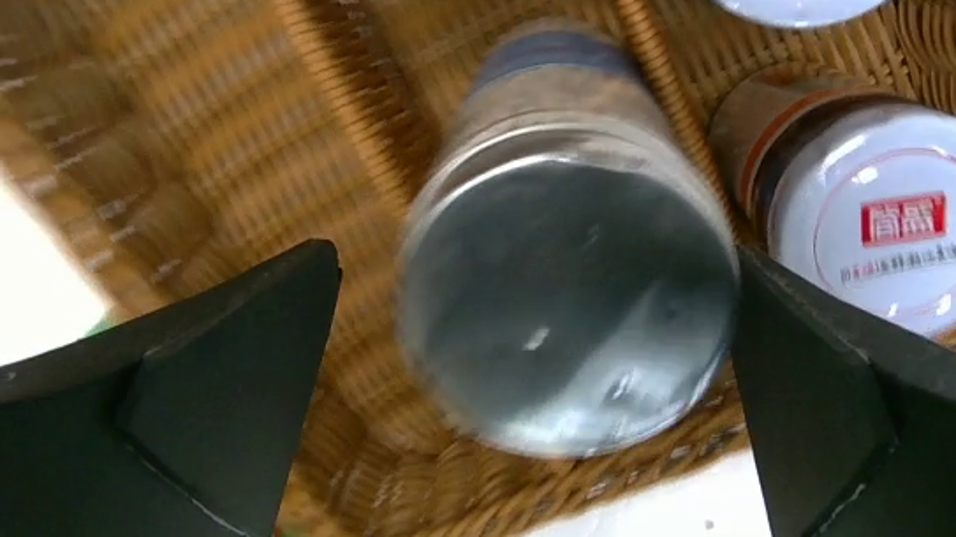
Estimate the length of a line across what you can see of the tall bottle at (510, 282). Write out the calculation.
Actual size ~ 5.8 cm
Endpoints: (404, 351), (692, 165)
Size in the image = sqrt((692 - 404)**2 + (351 - 165)**2) = 343 px
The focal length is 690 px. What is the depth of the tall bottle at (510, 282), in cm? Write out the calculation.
Depth = focal length * actual size / size in the image = 690 * 5.8 / 343 = 11.7 cm
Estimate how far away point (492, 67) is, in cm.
19.4
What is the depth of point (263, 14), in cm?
24.1
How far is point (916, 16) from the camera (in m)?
0.23
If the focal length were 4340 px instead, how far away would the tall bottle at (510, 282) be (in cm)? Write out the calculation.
Depth = focal length * actual size / size in the image = 4340 * 5.8 / 343 = 73.4 cm
